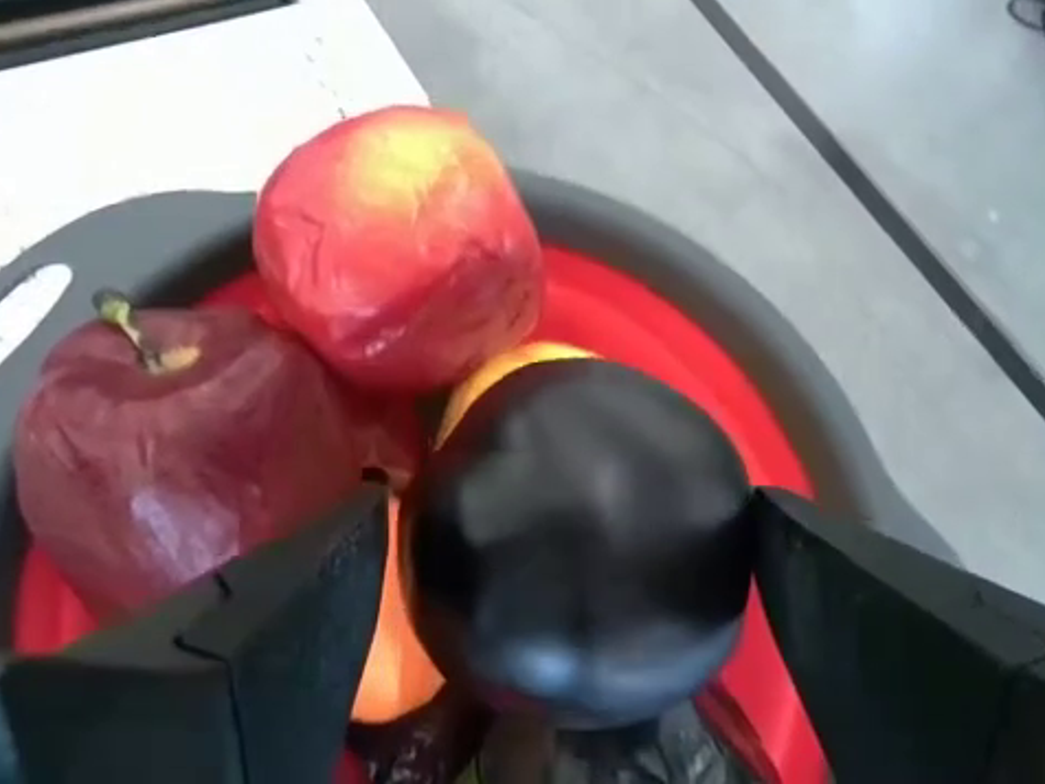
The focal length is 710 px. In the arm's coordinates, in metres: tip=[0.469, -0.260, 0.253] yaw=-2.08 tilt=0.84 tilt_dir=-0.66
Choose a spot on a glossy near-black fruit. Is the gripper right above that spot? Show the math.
Glossy near-black fruit: pixel (578, 550)
Spot straight below the gripper: (575, 515)
Error right in the image ≈ -0.002 m
Error up in the image ≈ -0.008 m
Image right, in the arm's axes = (cos(yaw), sin(yaw)) = (cos(-2.08), sin(-2.08)) = (-0.487, -0.873)
Image up, in the arm's axes = (-sin(yaw), cos(yaw)) = (0.873, -0.487)
Move = error right · image right + error up · image up = -0.002 · (-0.487, -0.873) + (-0.008) · (0.873, -0.487) = (-0.006, 0.006) m
New position = tip + move = (0.469, -0.260) + (-0.006, 0.006) = (0.463, -0.254) m
Distance to move = √((-0.006)² + 0.006²) = 0.008 m
Lined up (within 0.02 m)? 0.008 < 0.02, so yes
